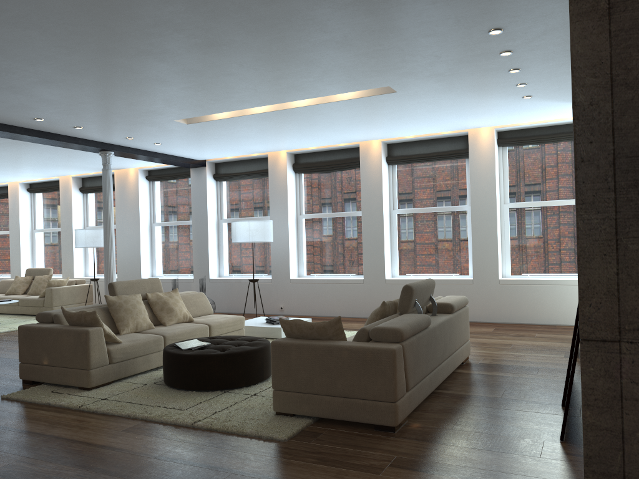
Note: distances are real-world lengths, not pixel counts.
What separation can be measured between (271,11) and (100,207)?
10044 millimetres

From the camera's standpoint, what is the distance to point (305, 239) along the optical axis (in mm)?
10372

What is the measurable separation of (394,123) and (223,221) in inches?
182

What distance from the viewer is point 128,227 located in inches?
468

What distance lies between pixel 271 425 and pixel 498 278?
5534mm

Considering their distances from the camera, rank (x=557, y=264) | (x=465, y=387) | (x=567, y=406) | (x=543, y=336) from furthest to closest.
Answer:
(x=557, y=264)
(x=543, y=336)
(x=465, y=387)
(x=567, y=406)

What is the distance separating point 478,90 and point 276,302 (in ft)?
18.2

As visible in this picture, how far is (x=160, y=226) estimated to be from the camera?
11.9m

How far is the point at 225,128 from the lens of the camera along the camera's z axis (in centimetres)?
789

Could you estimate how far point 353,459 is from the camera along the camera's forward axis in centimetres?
338

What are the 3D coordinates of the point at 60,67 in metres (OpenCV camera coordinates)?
(-2.36, -1.57, 5.03)

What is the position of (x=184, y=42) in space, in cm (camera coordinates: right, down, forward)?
(-110, -161, 451)

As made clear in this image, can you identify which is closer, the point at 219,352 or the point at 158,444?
the point at 158,444

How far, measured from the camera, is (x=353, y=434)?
3.81 metres

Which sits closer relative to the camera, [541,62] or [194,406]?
[194,406]

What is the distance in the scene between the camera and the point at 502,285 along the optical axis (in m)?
8.49

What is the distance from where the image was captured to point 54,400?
4837 mm

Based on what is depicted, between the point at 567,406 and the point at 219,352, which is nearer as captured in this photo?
the point at 567,406

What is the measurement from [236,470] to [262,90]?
4.06 metres

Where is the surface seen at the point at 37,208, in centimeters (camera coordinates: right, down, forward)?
(-701, -78, 1375)

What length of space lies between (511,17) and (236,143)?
5631mm

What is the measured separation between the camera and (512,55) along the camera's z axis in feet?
16.7

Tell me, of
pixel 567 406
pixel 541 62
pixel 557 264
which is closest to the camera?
pixel 567 406
